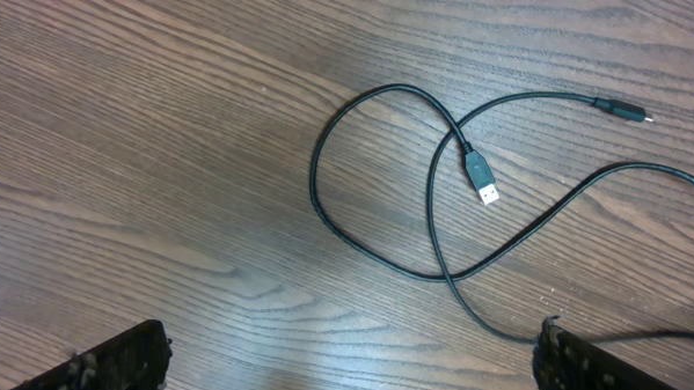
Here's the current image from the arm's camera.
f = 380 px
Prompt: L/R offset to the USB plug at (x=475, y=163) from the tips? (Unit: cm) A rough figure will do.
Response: Approximately 9 centimetres to the right.

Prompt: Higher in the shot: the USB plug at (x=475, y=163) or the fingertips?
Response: The USB plug at (x=475, y=163) is higher in the shot.

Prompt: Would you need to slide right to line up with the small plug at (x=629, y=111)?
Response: Yes

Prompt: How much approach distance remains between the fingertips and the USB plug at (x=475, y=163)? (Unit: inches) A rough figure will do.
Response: Approximately 7 inches.

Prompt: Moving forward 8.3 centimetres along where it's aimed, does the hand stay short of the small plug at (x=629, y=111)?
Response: Yes

